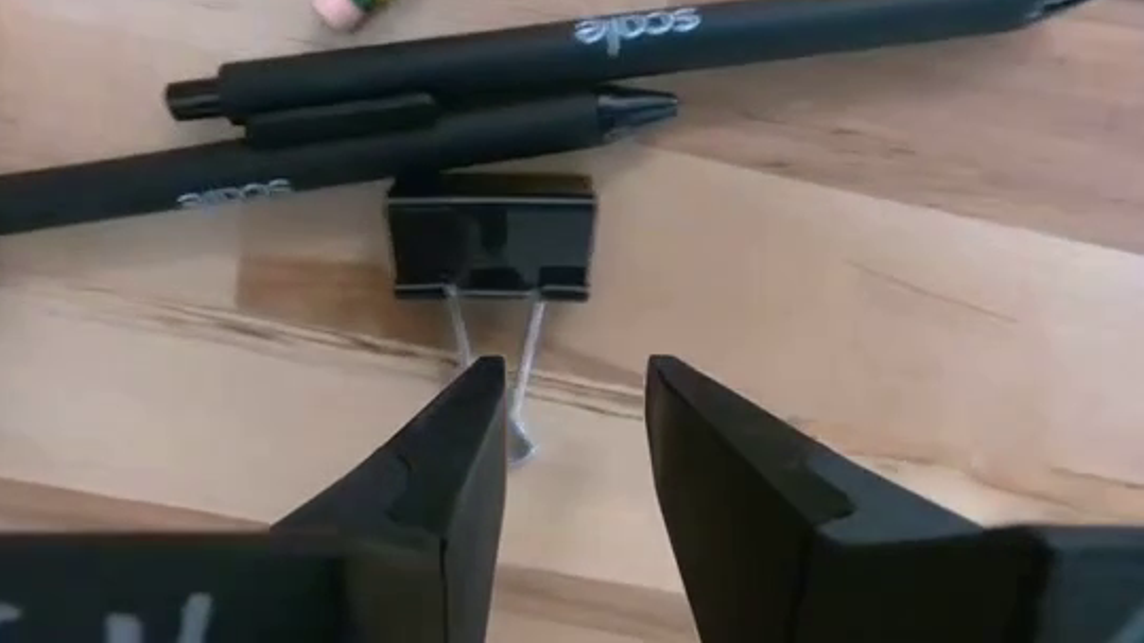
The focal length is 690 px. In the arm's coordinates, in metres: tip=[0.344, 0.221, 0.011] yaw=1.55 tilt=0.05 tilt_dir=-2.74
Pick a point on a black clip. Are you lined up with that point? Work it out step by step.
Black clip: at (489, 234)
Where the gripper would land: (580, 335)
Offset right in the picture ≈ -0.016 m
Offset up in the picture ≈ 0.022 m
Picture right, in the arm's axes = (cos(yaw), sin(yaw)) = (cos(1.55), sin(1.55)) = (0.021, 1.000)
Picture up, in the arm's axes = (-sin(yaw), cos(yaw)) = (-1.000, 0.021)
Move = offset right × picture right + offset up × picture up = -0.016 × (0.021, 1.000) + 0.022 × (-1.000, 0.021) = (-0.022, -0.016) m
Target = tip + move = (0.344, 0.221) + (-0.022, -0.016) = (0.322, 0.205) m
Length of the move = √((-0.022)² + (-0.016)²) = 0.027 m
Lined up (within 0.02 m)? 0.027 ≥ 0.02, so no
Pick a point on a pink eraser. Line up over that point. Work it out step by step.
Pink eraser: at (338, 7)
Where the gripper would land: (580, 335)
Offset right in the picture ≈ -0.039 m
Offset up in the picture ≈ 0.056 m
Picture right, in the arm's axes = (cos(yaw), sin(yaw)) = (cos(1.55), sin(1.55)) = (0.021, 1.000)
Picture up, in the arm's axes = (-sin(yaw), cos(yaw)) = (-1.000, 0.021)
Move = offset right × picture right + offset up × picture up = -0.039 × (0.021, 1.000) + 0.056 × (-1.000, 0.021) = (-0.057, -0.038) m
Target = tip + move = (0.344, 0.221) + (-0.057, -0.038) = (0.287, 0.183) m
Length of the move = √((-0.057)² + (-0.038)²) = 0.069 m
Already lined up (within 0.02 m)? 0.069 ≥ 0.02, so no
